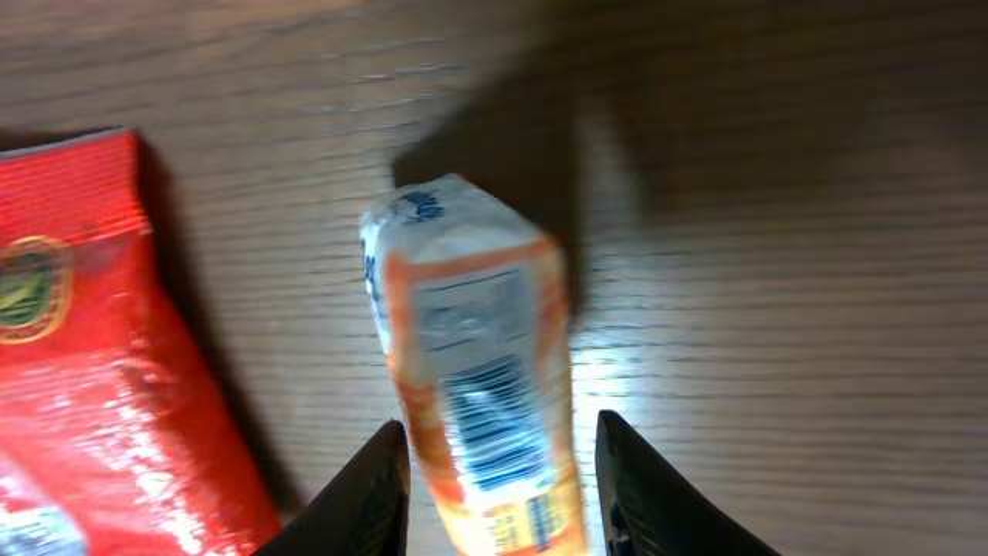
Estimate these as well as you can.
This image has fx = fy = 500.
how far left or right do the fingers have to go to be in line with the small orange packet at [471, 355]
Measure in millimetres. Count left as positive.
3

in the cam frame, jaws up or down toward the small orange packet at [471, 355]
up

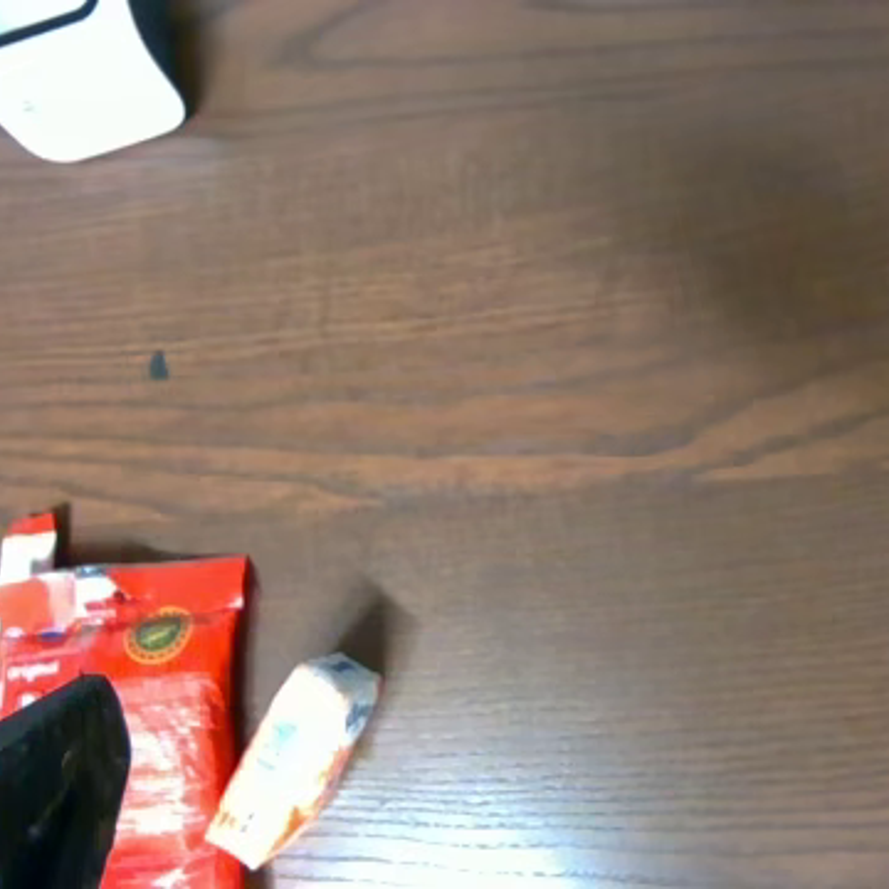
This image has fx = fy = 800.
how far left or right do the fingers have to go to be in line with the white scanner
Measure in millimetres. Use signs: + is left.
215

in the cam frame, jaws up or down toward the white scanner
up

